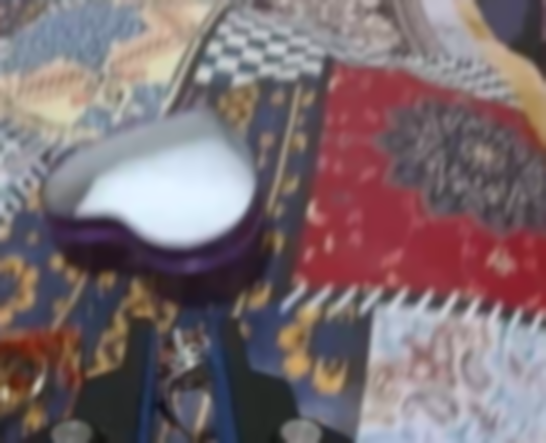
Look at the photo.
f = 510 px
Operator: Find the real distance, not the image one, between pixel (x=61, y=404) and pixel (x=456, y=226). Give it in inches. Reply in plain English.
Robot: I'd say 7.1 in.
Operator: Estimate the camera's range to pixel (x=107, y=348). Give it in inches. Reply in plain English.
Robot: Roughly 7.4 in from the viewpoint.
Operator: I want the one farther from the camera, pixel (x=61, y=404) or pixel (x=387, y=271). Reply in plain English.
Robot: Pixel (x=387, y=271) is further away.
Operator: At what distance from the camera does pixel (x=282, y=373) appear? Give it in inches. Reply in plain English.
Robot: Approximately 6.8 in.
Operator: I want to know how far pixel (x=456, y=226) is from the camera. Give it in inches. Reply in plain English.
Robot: Around 8.8 in.
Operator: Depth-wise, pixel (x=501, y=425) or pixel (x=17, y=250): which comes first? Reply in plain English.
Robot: It looks like pixel (x=501, y=425) is nearer.
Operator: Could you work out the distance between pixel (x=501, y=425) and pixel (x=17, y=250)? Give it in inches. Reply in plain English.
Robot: Just about 8.9 in.
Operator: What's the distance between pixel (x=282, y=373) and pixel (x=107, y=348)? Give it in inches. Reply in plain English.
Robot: It comes to 2.7 in.
